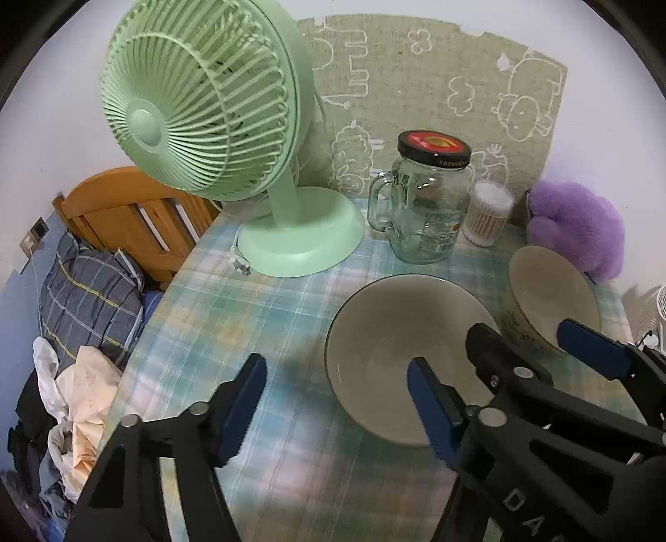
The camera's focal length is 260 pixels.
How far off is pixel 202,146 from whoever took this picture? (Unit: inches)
~5.1 in.

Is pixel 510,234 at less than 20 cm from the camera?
No.

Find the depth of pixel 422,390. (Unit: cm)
~9.1 cm.

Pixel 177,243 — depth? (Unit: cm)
~55.3 cm.

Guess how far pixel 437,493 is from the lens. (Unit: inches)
~5.8 in.

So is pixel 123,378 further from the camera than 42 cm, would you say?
No.

